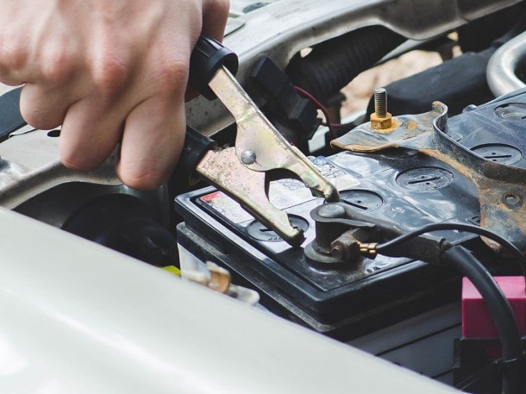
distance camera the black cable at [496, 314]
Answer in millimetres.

678 millimetres

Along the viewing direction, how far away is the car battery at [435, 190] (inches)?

30.2 inches

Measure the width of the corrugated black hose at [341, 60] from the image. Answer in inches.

1.0 inches

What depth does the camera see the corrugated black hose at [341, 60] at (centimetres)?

94.9 centimetres

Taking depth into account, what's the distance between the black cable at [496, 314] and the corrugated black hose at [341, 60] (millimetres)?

300 millimetres

